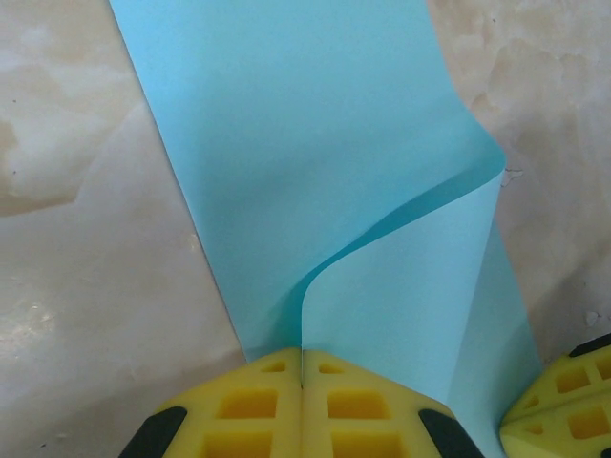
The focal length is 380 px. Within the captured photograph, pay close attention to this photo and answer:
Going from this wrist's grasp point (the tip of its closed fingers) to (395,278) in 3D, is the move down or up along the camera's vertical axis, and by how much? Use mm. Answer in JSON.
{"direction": "up", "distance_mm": 21}

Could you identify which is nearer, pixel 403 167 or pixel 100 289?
pixel 100 289

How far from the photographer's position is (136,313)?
0.083m

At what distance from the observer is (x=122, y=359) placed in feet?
0.265

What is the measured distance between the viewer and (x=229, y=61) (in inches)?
3.72

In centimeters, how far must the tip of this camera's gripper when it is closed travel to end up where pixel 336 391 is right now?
2.4

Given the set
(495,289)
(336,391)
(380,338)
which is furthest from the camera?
(495,289)

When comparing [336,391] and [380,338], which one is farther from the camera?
[380,338]

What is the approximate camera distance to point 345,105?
10.8cm

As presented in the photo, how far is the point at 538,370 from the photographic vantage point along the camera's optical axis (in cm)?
13.5

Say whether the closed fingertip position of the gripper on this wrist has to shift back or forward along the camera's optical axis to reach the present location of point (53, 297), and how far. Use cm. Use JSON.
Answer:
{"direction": "back", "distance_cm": 1.7}

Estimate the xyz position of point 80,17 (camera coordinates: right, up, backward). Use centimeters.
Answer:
(-4.8, 4.8, -8.2)

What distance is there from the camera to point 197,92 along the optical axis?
0.091 m

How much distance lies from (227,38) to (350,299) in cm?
7.5

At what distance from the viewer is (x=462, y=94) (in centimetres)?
13.0

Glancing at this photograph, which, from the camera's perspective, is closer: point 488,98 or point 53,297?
point 53,297

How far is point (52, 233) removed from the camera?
7.7 centimetres

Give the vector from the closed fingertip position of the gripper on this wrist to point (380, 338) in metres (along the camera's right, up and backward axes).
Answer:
(0.022, 0.004, -0.013)

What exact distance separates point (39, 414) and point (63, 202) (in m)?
0.043

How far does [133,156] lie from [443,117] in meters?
0.097

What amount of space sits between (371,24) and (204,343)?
0.104 m

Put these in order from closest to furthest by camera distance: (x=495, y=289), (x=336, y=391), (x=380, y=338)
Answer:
(x=336, y=391)
(x=380, y=338)
(x=495, y=289)

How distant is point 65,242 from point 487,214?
126mm

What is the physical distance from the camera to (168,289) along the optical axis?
0.086 metres

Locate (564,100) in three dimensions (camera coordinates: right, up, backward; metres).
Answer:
(0.111, 0.055, -0.155)

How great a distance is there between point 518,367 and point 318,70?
12.1 centimetres

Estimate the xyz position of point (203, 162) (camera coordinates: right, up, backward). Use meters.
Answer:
(-0.023, 0.017, -0.090)
